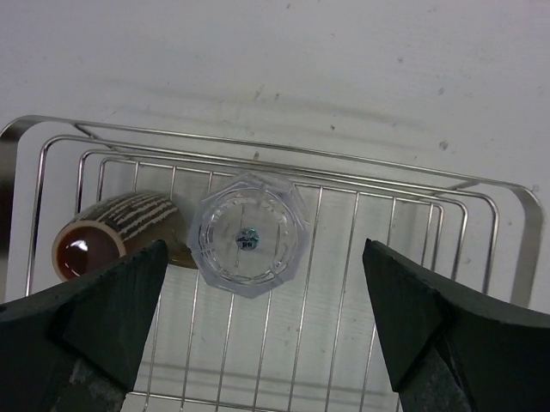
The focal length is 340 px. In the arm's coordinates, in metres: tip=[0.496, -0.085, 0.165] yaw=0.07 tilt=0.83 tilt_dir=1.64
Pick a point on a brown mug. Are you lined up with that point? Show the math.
Brown mug: at (121, 223)
Going straight down, the gripper lands at: (264, 252)
Gap right in the picture ≈ -0.083 m
Gap up in the picture ≈ 0.016 m
Picture right, in the arm's axes = (cos(yaw), sin(yaw)) = (cos(0.07), sin(0.07)) = (0.998, 0.070)
Picture up, in the arm's axes = (-sin(yaw), cos(yaw)) = (-0.070, 0.998)
Move = gap right × picture right + gap up × picture up = -0.083 × (0.998, 0.070) + 0.016 × (-0.070, 0.998) = (-0.084, 0.010) m
New position = tip + move = (0.496, -0.085) + (-0.084, 0.010) = (0.412, -0.075) m
Distance to move = √((-0.084)² + 0.010²) = 0.085 m
Lined up (within 0.02 m)? 0.085 ≥ 0.02, so no
